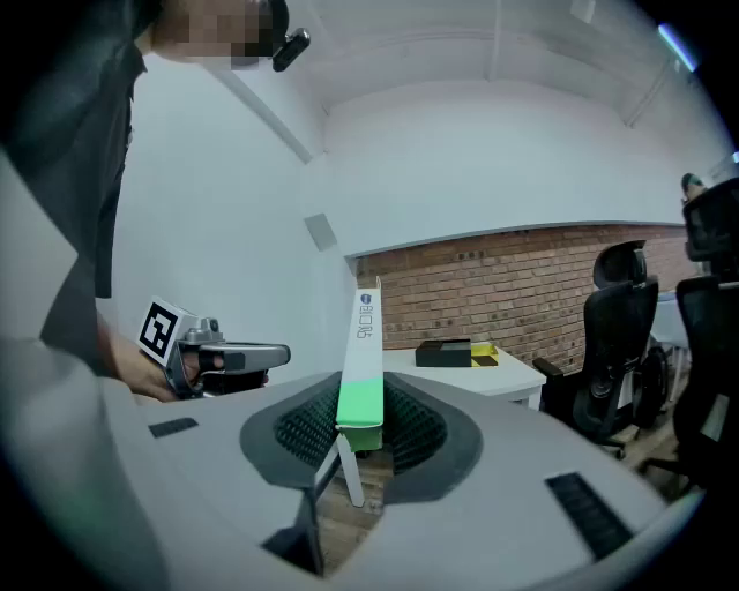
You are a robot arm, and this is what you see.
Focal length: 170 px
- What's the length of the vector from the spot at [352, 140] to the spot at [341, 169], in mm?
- roughly 325 millimetres
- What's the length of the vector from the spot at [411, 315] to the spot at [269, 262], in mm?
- roughly 897 millimetres
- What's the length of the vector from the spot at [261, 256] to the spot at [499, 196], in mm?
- roughly 1388 millimetres
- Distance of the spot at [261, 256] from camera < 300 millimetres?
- No.
